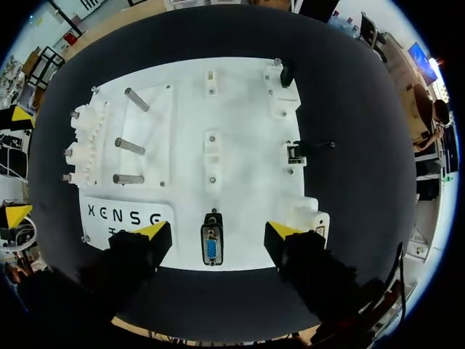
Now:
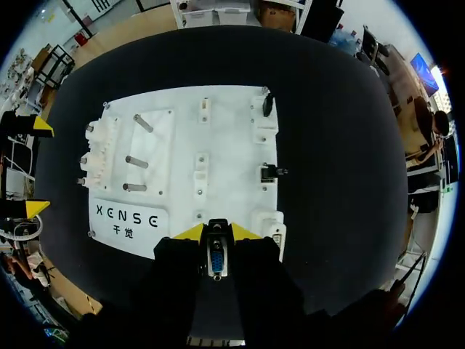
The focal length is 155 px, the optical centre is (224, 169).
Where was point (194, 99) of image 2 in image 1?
[197, 71]
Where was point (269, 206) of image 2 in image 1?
[296, 193]
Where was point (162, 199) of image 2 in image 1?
[165, 192]
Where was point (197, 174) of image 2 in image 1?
[208, 157]
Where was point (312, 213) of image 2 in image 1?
[337, 198]
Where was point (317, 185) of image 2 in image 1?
[342, 166]
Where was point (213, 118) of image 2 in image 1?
[222, 90]
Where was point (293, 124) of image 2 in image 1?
[312, 99]
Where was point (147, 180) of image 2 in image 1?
[144, 169]
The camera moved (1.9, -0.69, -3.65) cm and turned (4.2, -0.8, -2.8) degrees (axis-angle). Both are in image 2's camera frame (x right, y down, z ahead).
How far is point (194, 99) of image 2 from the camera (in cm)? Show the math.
Match in image 1: (197, 71)
Lens distortion: too large to triangulate
Estimated depth ~ 20.4 cm
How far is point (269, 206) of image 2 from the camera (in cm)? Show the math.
Match in image 1: (296, 193)
Lens distortion: too large to triangulate
Estimated depth ~ 17.7 cm
